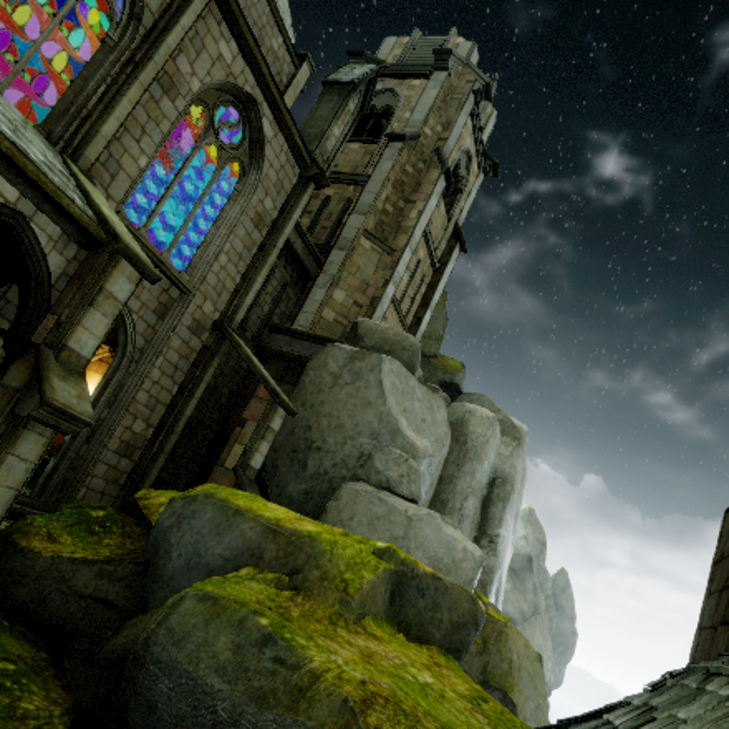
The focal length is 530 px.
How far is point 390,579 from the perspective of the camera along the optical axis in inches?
300

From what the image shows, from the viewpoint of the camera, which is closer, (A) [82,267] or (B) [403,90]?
(A) [82,267]

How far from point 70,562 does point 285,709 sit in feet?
17.1

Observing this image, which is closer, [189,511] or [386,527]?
[189,511]

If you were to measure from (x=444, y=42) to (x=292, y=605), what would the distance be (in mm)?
26957

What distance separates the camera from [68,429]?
8.42 metres

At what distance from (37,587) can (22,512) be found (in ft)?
16.8

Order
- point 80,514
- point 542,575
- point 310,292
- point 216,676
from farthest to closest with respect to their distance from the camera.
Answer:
point 542,575, point 310,292, point 80,514, point 216,676

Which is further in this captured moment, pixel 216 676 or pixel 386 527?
pixel 386 527

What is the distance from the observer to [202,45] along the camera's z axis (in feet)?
45.9

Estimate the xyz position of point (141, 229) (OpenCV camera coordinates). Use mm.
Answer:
(-5594, -3313, 13821)

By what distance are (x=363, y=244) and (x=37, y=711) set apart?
17.5 m

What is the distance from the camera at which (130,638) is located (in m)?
6.58

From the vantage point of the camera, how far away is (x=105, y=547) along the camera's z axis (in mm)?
9147

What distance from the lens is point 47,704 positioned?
18.4 ft

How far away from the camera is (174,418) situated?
15.0 metres

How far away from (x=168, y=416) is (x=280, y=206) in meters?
7.66

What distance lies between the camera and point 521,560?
2536 inches

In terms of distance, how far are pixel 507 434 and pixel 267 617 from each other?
19.6 m

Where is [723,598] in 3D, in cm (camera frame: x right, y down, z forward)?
(378, 248, 531)

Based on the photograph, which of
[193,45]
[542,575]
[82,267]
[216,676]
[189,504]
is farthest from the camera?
[542,575]

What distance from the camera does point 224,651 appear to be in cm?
518

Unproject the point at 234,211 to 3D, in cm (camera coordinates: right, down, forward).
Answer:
(-385, -444, 1633)
